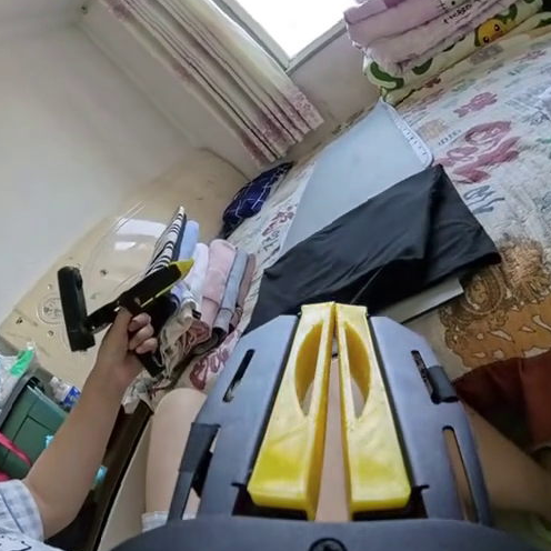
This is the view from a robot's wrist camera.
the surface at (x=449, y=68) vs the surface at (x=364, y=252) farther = the surface at (x=449, y=68)
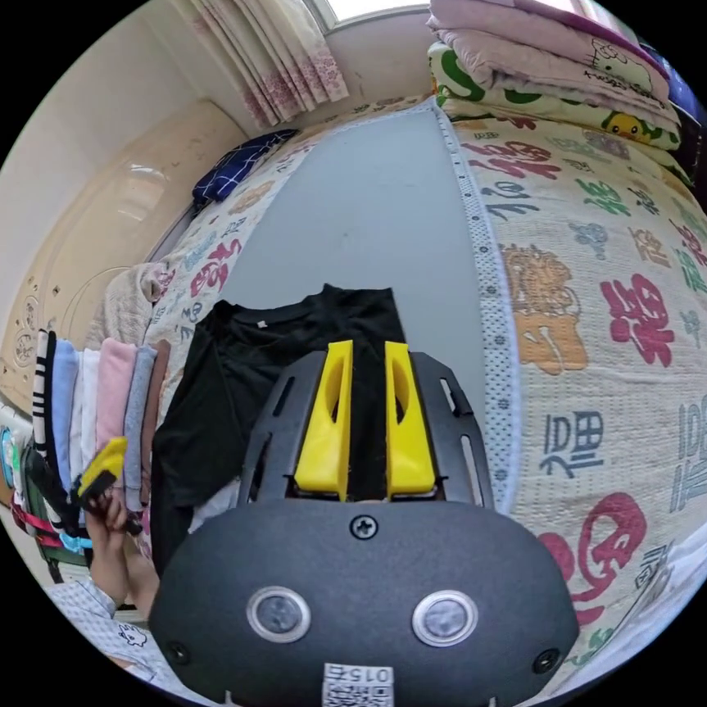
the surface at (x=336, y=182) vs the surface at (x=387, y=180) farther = the surface at (x=336, y=182)
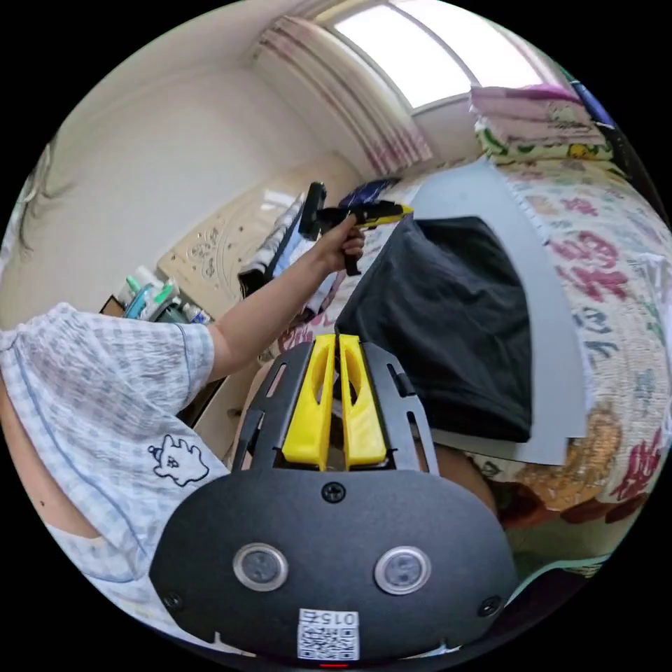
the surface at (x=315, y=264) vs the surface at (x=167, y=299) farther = the surface at (x=167, y=299)
